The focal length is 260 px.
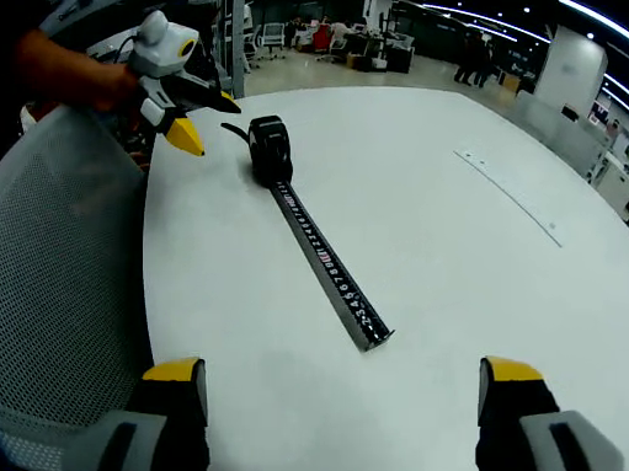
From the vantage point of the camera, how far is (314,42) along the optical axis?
13.728 ft

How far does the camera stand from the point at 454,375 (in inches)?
7.43

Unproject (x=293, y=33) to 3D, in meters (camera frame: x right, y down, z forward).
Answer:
(-0.620, -4.518, 4.553)

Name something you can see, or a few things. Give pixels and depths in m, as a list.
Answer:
- extended blade [321, 262]: 0.262 m

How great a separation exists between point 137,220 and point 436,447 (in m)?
0.45

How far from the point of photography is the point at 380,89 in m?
0.76

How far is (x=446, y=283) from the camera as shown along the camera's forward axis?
0.26 meters

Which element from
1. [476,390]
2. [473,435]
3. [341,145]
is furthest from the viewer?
[341,145]

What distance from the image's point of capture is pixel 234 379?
18.9 centimetres

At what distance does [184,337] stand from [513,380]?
0.812 feet

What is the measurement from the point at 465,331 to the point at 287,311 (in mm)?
180

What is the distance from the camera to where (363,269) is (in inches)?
10.62

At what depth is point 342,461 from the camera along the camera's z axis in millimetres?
144

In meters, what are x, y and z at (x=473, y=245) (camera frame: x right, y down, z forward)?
(0.209, 0.012, 0.299)

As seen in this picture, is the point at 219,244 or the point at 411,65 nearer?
the point at 219,244

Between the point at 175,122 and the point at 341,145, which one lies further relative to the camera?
the point at 341,145

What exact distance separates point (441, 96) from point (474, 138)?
38.7 cm

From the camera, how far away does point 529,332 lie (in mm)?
209
